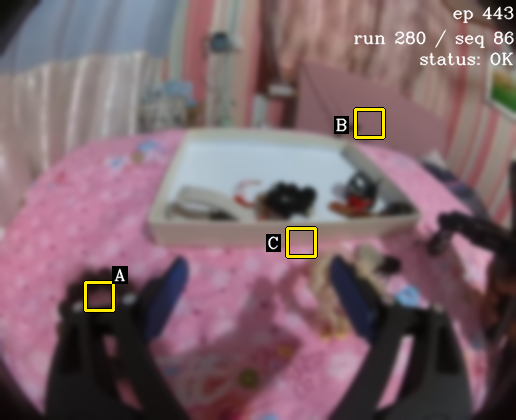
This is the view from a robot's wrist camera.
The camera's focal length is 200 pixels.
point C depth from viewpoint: 187 millimetres
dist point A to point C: 192 millimetres
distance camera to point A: 112 millimetres
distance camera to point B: 1138 millimetres
